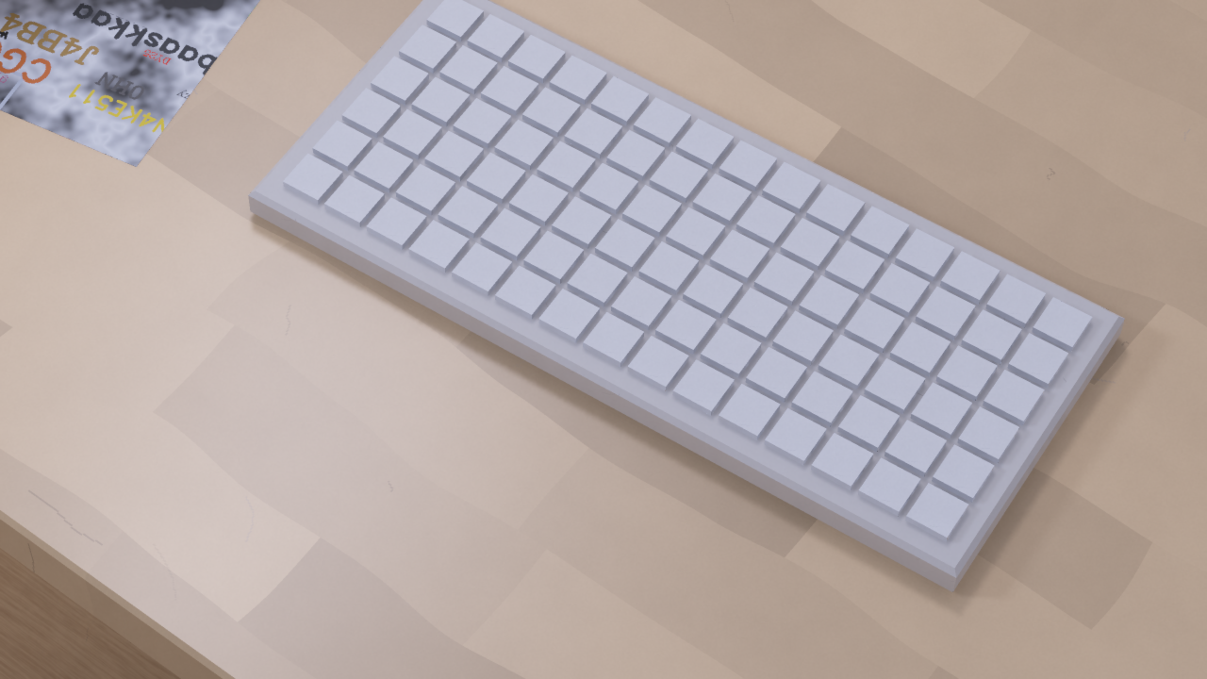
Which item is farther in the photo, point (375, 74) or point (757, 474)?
point (375, 74)

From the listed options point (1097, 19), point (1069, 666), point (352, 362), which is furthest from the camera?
point (1097, 19)

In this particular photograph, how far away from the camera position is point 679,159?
42.42 inches

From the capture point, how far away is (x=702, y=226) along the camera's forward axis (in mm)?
1060

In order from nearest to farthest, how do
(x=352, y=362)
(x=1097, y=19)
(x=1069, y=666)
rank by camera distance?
(x=1069, y=666) → (x=352, y=362) → (x=1097, y=19)

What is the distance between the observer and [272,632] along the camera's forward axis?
0.979 meters

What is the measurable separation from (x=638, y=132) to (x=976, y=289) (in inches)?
5.65

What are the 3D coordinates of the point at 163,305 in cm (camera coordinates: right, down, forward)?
(-16.2, -1.3, 105.5)

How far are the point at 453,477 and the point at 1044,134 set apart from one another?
27.5cm

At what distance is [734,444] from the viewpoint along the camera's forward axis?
1.010 metres

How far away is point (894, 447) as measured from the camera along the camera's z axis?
100.7 centimetres

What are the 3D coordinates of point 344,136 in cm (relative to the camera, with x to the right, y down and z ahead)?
(-9.8, -7.7, 108.0)

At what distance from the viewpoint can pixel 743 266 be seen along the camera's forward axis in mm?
1050

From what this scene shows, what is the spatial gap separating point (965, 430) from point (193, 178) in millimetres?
309

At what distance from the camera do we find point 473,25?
1.115 m

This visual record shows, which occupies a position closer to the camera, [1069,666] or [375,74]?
[1069,666]

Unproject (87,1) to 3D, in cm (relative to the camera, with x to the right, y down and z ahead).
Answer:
(-20.5, -13.4, 113.8)

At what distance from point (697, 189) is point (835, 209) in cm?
5.3

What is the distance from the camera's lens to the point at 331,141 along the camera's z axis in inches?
42.47

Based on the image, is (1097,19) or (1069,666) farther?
(1097,19)

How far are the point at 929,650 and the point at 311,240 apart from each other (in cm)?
27.7

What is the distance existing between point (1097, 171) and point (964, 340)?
11.1 centimetres

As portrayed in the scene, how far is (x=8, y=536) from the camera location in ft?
3.319
